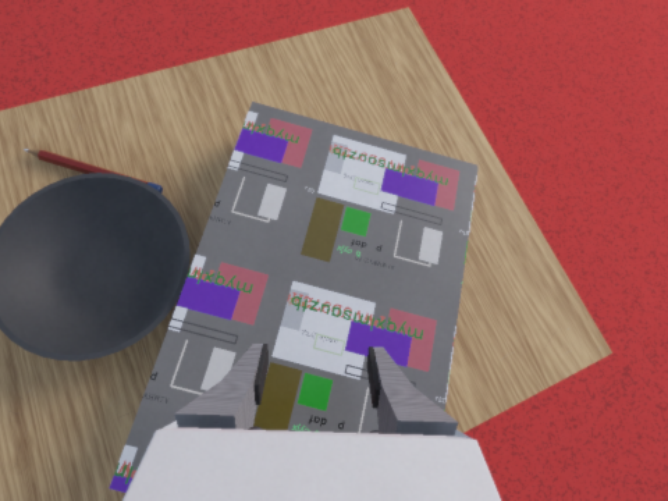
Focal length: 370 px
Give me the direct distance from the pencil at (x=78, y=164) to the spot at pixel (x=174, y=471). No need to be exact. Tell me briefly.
23 centimetres or so.
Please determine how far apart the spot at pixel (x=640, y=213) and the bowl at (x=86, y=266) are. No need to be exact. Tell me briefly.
About 40 centimetres apart.
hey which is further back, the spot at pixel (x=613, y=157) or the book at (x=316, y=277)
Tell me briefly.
It would be the spot at pixel (x=613, y=157).
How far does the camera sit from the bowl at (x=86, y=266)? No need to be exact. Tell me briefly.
Roughly 23 centimetres.
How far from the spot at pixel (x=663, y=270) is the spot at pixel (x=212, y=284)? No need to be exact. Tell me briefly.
Just about 33 centimetres.
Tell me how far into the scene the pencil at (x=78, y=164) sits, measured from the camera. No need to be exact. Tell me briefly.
The camera is 24 centimetres from the pencil at (x=78, y=164).
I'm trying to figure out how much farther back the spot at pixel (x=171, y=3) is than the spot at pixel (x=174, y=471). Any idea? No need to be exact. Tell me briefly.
Looks like 21 centimetres.
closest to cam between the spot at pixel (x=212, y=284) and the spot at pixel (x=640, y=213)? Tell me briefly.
Should be the spot at pixel (x=212, y=284).
